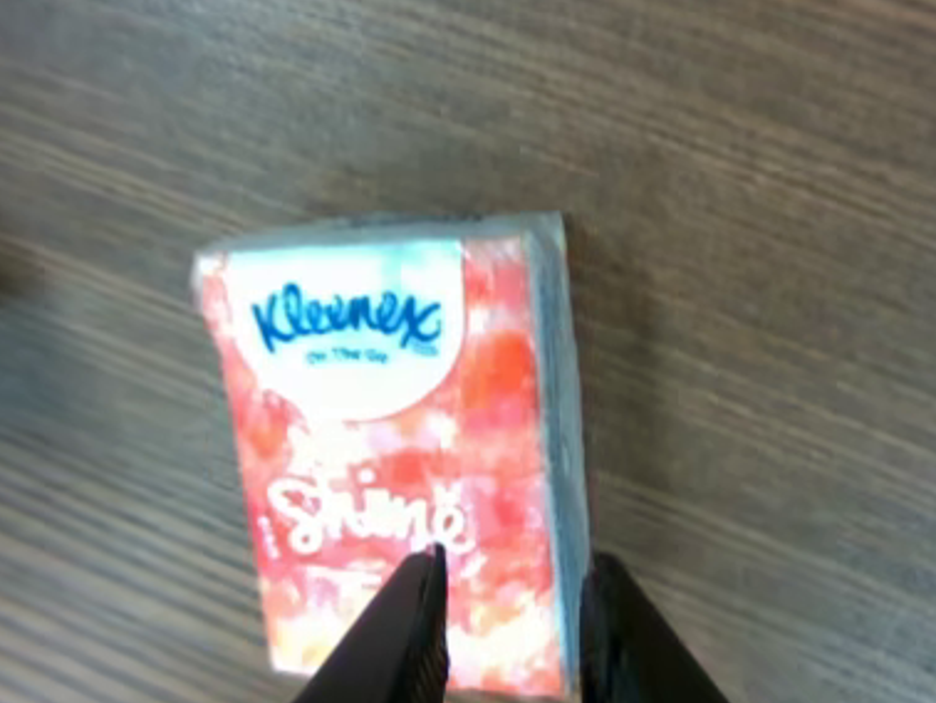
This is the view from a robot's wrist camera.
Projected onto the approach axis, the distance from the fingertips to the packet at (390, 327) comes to 26 millimetres.
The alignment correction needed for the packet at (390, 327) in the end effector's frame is 17 millimetres left and 22 millimetres up.
